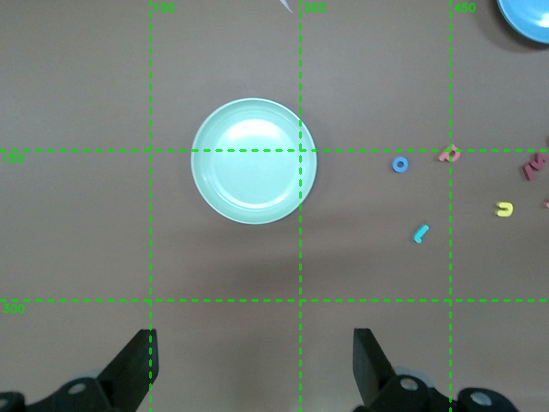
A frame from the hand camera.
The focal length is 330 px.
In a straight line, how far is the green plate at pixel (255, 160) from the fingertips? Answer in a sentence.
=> Distance is 40.6 cm.
